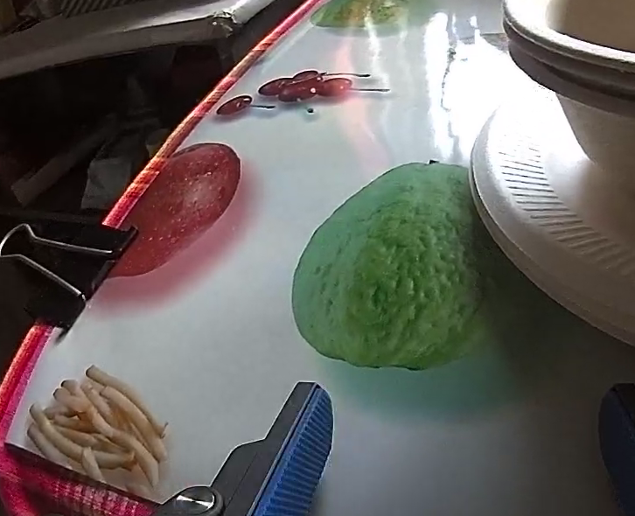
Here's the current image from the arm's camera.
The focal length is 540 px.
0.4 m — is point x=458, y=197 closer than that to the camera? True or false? true
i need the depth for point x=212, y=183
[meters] around 0.223 m
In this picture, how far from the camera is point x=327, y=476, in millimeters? around 124 mm
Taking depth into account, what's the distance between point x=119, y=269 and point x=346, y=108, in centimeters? around 12.3 cm
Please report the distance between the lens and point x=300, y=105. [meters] around 0.252 m
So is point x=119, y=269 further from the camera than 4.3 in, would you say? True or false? true
